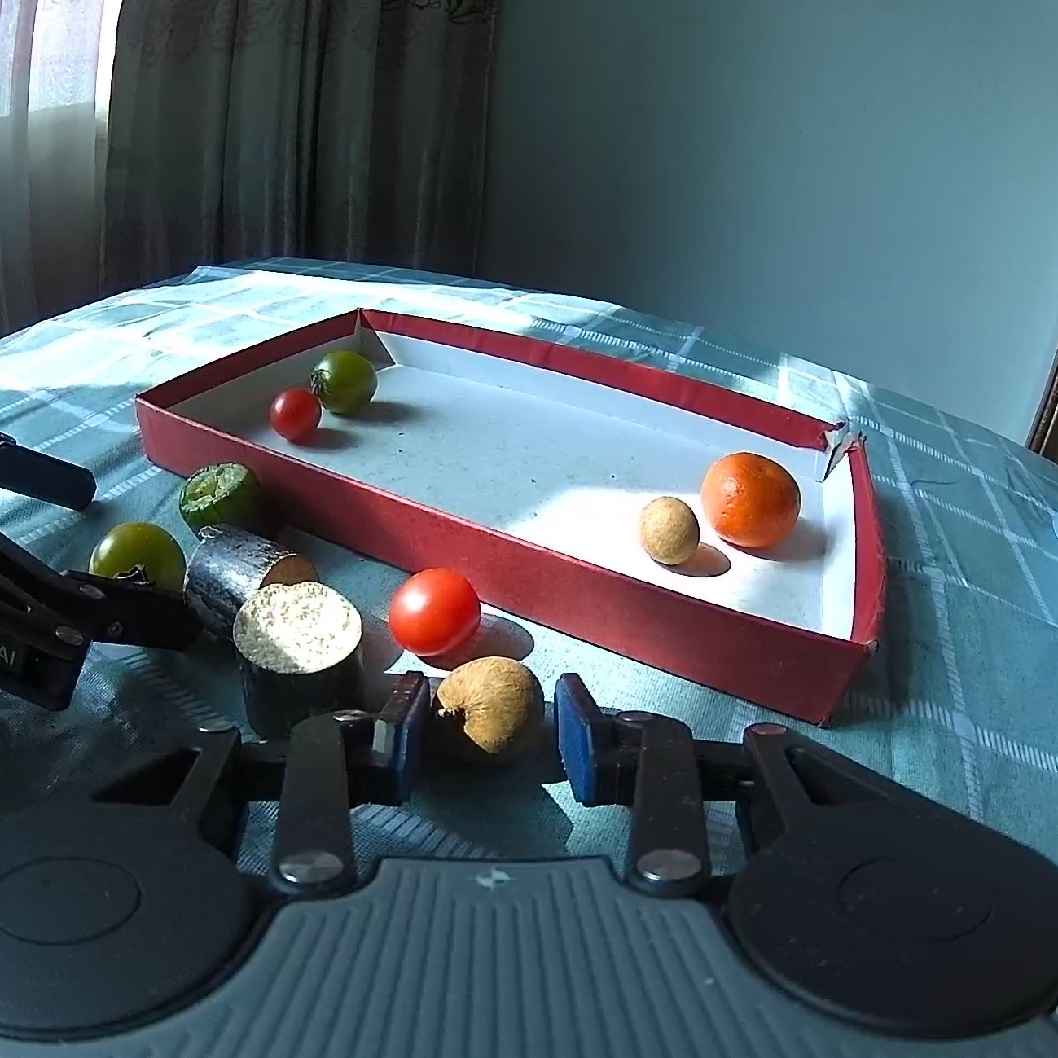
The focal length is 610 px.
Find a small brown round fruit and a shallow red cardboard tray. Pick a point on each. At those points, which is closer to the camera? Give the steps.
Small brown round fruit: at (667, 526), depth ~ 22.3 cm
Shallow red cardboard tray: at (649, 611), depth ~ 17.4 cm
Depths: 17.4 < 22.3
Answer: shallow red cardboard tray
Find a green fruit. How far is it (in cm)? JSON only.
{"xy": [345, 375], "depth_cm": 30.1}
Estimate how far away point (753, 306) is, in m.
0.986
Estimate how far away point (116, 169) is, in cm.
67.3
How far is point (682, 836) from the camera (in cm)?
6.2
